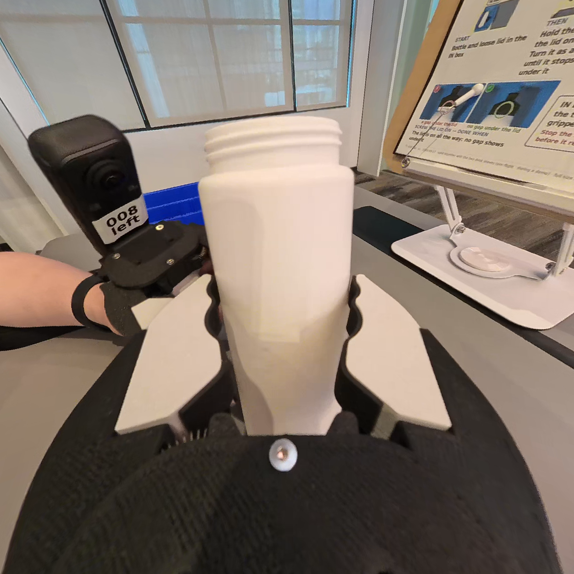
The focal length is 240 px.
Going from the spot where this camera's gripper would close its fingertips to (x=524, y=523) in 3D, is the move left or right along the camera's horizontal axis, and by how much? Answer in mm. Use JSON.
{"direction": "right", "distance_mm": 45}

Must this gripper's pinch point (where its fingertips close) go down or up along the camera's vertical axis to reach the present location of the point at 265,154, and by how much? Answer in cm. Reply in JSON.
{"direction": "up", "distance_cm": 3.9}

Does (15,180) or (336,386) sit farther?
(15,180)

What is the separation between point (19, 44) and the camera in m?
1.71

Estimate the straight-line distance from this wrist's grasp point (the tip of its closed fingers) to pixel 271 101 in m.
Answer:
3.15

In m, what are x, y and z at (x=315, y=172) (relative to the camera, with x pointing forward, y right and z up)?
(0.085, 0.010, 0.040)

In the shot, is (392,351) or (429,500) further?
(392,351)

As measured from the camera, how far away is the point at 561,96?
8.21 inches

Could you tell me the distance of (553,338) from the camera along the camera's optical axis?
0.26m

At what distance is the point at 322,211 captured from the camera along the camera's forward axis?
0.297ft

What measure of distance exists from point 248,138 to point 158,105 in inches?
114.26

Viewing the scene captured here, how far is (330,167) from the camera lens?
89 millimetres

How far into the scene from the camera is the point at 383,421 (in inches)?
2.51

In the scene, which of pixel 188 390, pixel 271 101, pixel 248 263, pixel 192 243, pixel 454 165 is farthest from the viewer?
pixel 271 101

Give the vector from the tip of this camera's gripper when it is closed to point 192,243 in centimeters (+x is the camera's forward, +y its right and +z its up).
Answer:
(4.7, -7.4, 2.9)

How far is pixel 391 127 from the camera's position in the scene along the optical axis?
354mm

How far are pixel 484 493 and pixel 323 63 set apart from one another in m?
3.58

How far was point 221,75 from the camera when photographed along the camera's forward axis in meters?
2.29

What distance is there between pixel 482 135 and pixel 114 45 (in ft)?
9.43

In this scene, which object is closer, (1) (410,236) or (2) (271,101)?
(1) (410,236)

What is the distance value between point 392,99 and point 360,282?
12.059 ft

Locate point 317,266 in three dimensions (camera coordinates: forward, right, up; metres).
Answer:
(0.100, 0.013, 0.008)

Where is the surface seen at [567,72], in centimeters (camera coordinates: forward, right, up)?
(20.6, 24.0, 18.3)

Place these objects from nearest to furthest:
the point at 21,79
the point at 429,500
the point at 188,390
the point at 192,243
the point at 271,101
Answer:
1. the point at 429,500
2. the point at 188,390
3. the point at 192,243
4. the point at 21,79
5. the point at 271,101

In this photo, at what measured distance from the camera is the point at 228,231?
0.307 ft

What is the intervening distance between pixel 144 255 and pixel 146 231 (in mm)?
27

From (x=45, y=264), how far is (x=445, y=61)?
0.54 meters
